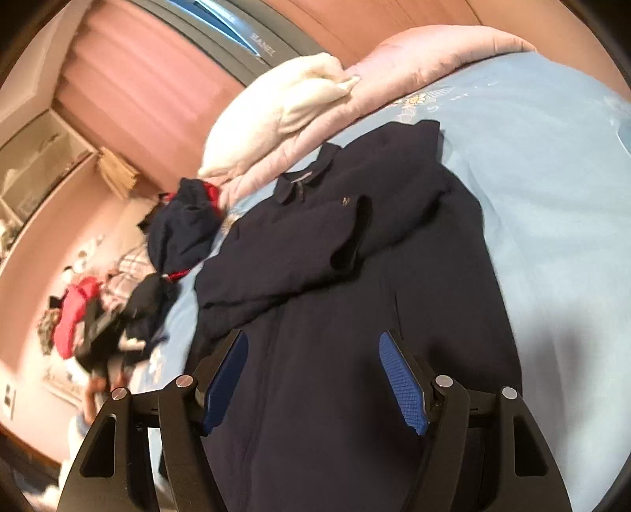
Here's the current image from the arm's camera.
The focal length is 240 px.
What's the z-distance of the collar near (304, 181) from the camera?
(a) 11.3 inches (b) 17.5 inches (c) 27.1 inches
(b) 17.5 inches

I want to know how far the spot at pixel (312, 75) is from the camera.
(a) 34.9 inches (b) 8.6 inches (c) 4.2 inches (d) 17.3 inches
(d) 17.3 inches

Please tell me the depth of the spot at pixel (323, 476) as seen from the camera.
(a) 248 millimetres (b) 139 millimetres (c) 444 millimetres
(b) 139 millimetres

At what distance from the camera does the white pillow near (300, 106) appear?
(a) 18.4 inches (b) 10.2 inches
(a) 18.4 inches

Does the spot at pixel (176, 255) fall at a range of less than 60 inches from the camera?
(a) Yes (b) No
(a) Yes

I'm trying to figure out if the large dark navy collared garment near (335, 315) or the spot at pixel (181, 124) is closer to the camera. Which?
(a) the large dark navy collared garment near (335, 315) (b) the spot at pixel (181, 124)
(a) the large dark navy collared garment near (335, 315)

